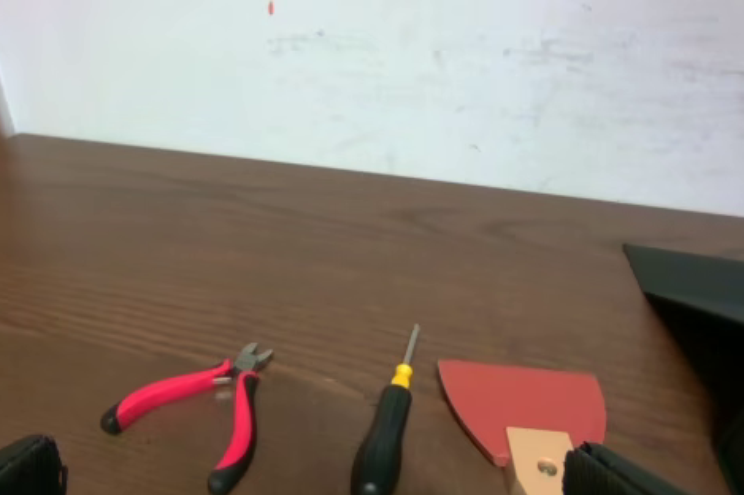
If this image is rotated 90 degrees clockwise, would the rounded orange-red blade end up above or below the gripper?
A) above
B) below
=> B)
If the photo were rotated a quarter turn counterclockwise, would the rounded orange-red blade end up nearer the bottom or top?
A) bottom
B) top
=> B)
